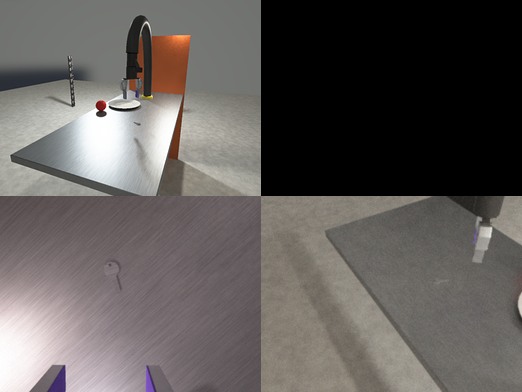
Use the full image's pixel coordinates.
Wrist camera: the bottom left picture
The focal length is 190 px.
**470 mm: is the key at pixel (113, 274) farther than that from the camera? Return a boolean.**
False

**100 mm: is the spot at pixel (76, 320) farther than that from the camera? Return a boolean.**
True

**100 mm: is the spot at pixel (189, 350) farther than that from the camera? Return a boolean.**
True

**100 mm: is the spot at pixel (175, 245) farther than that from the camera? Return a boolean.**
True

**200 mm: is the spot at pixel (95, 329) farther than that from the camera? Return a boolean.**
True

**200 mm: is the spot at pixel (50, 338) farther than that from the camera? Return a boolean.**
True

